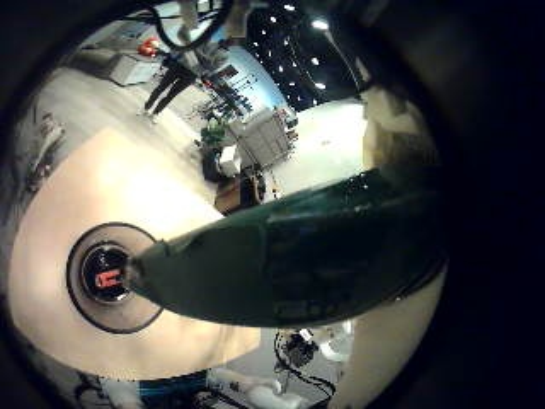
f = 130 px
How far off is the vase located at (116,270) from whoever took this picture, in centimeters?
Approx. 20.1 cm
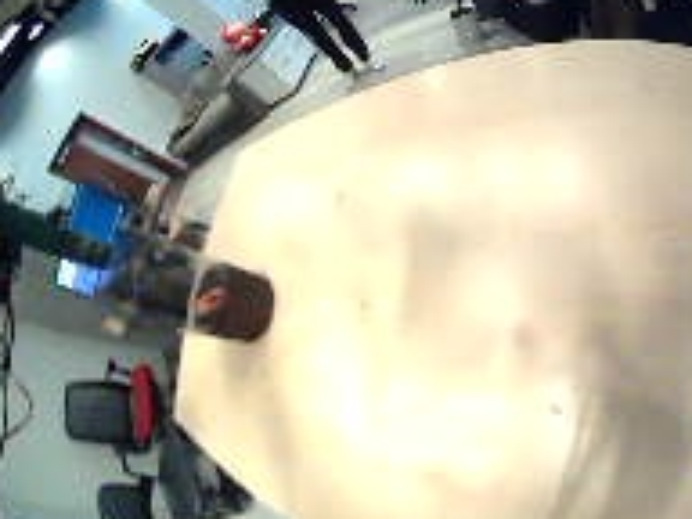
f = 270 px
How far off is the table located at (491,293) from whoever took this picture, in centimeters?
Approx. 24.1 cm
